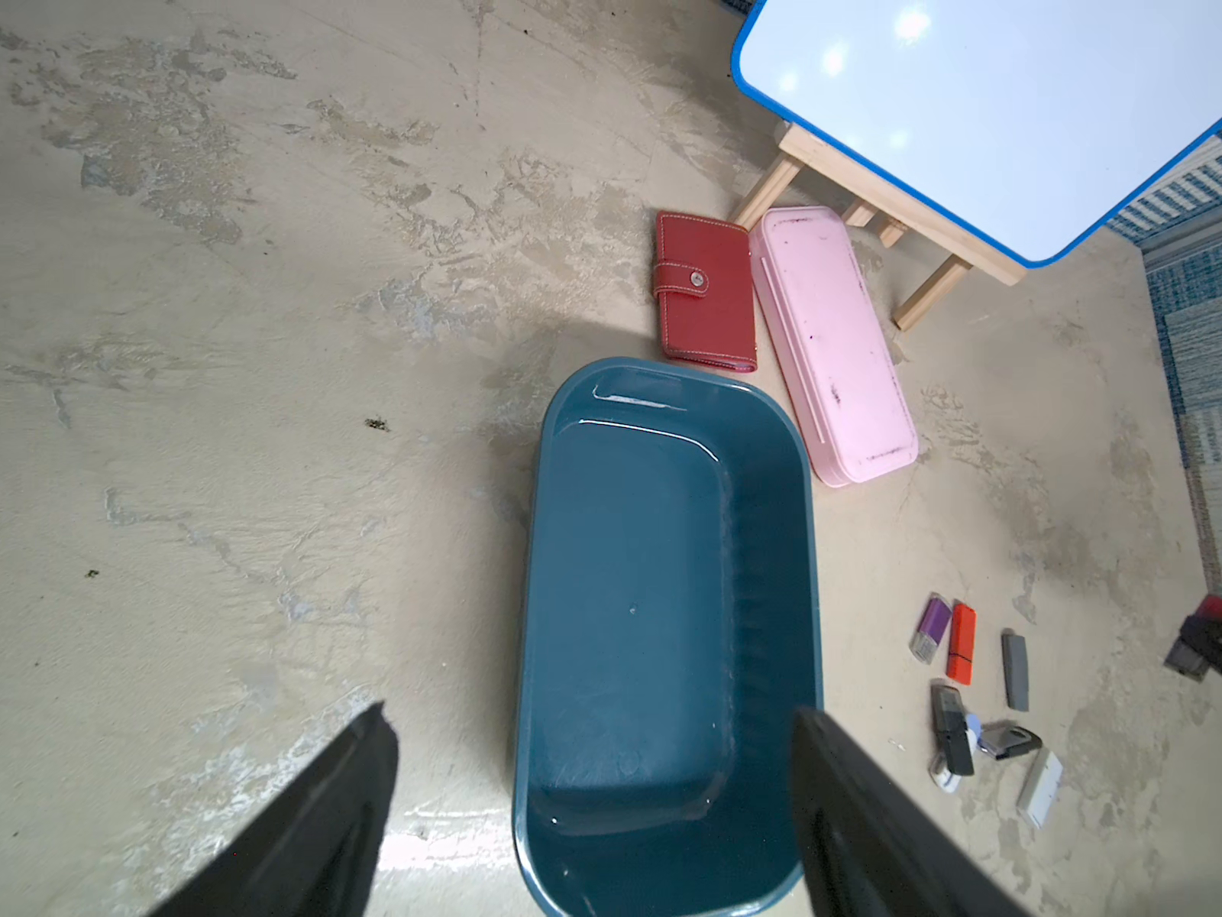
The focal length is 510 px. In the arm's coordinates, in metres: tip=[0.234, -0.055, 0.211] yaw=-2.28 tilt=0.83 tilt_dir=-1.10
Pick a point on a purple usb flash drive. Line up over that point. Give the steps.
Purple usb flash drive: at (935, 619)
Spot straight below the gripper: (458, 651)
Gap right in the image ≈ 0.360 m
Gap up in the image ≈ 0.012 m
Image right, in the arm's axes = (cos(yaw), sin(yaw)) = (cos(-2.28), sin(-2.28)) = (-0.651, -0.759)
Image up, in the arm's axes = (-sin(yaw), cos(yaw)) = (0.759, -0.651)
Move = gap right × image right + gap up × image up = 0.360 × (-0.651, -0.759) + 0.012 × (0.759, -0.651) = (-0.225, -0.281) m
Goal = tip + move = (0.234, -0.055) + (-0.225, -0.281) = (0.009, -0.336) m
Length of the move = √((-0.225)² + (-0.281)²) = 0.360 m
Lined up already (within 0.02 m)? 0.360 ≥ 0.02, so no
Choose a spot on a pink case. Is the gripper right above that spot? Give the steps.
Pink case: at (858, 431)
Spot straight below the gripper: (458, 651)
Gap right in the image ≈ 0.266 m
Gap up in the image ≈ 0.135 m
Image right, in the arm's axes = (cos(yaw), sin(yaw)) = (cos(-2.28), sin(-2.28)) = (-0.651, -0.759)
Image up, in the arm's axes = (-sin(yaw), cos(yaw)) = (0.759, -0.651)
Move = gap right × image right + gap up × image up = 0.266 × (-0.651, -0.759) + 0.135 × (0.759, -0.651) = (-0.071, -0.290) m
Goal = tip + move = (0.234, -0.055) + (-0.071, -0.290) = (0.163, -0.345) m
Length of the move = √((-0.071)² + (-0.290)²) = 0.299 m
Lined up (within 0.02 m)? 0.299 ≥ 0.02, so no
